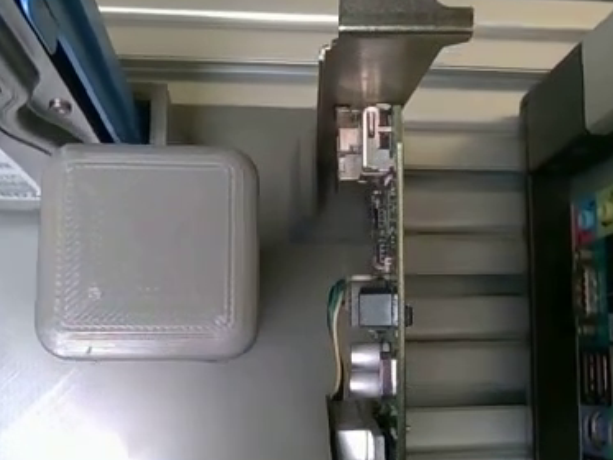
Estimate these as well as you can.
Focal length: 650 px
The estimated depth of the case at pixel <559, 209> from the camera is 0.226 m.
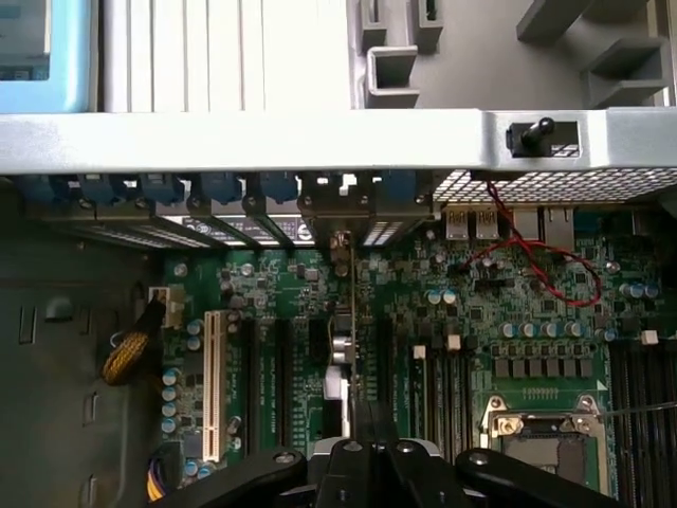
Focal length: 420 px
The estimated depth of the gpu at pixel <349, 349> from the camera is 0.185 m.
